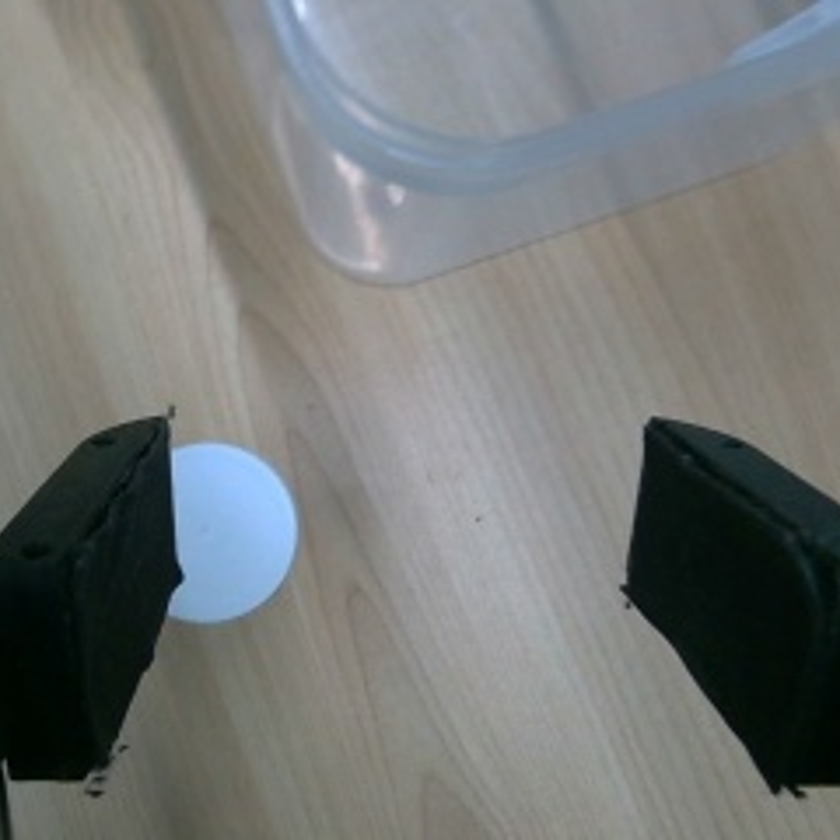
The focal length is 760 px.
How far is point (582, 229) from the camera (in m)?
0.238
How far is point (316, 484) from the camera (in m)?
0.225
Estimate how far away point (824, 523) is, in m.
0.072
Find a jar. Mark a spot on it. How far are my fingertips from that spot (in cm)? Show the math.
Where the fingertips would meet: at (398, 463), depth ≈ 11.2 cm
Jar: at (232, 530), depth ≈ 16.9 cm
Forward = object depth - fingertip depth = 16.9 - 11.2 = 5.7 cm
Right of the fingertips ≈ -3.2 cm
Down from the fingertips ≈ 1.8 cm
Straight-line distance = sqrt(forward^2 + right^2 + down^2) = sqrt(5.7^2 + (-3.2)^2 + 1.8^2) = 6.8 cm
